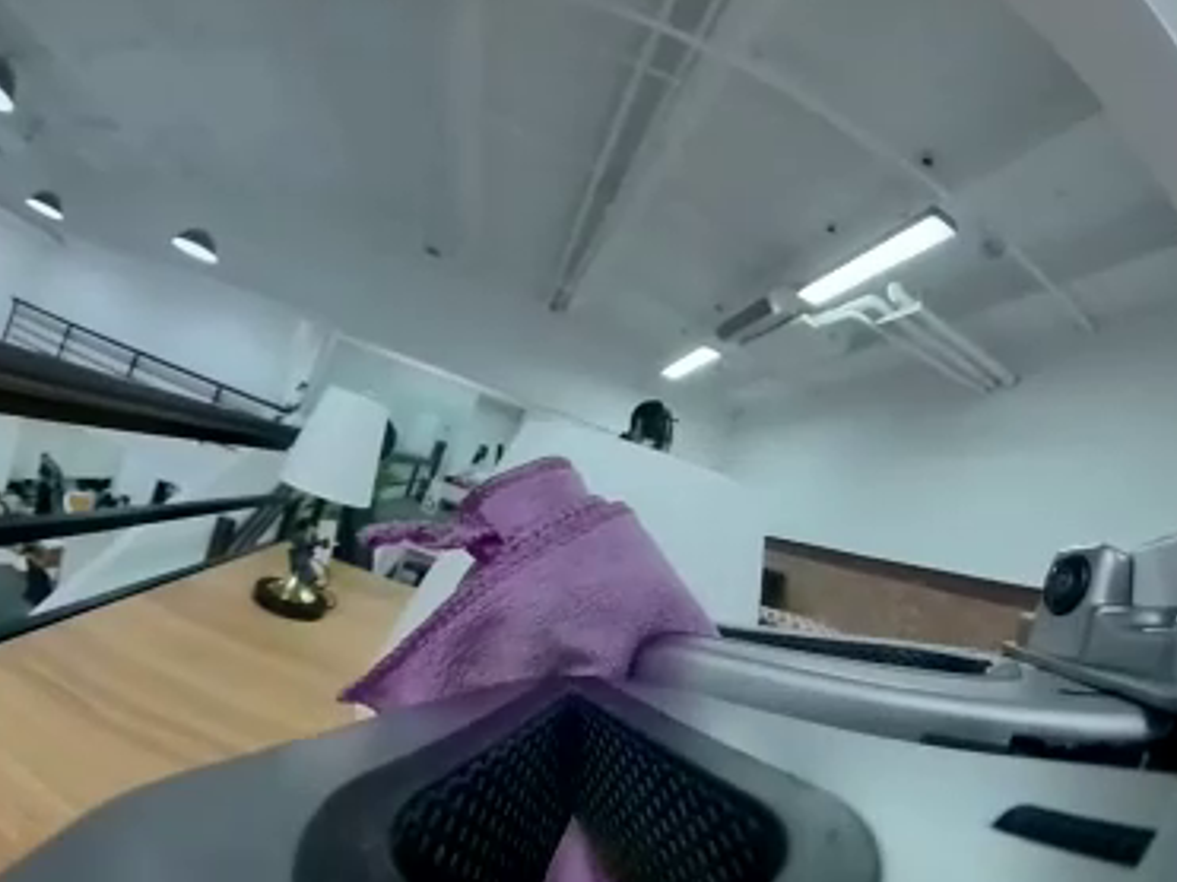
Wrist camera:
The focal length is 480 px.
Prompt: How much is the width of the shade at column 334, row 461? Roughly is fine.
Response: around 13 centimetres

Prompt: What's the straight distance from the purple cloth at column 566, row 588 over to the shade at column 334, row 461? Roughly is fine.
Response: around 71 centimetres

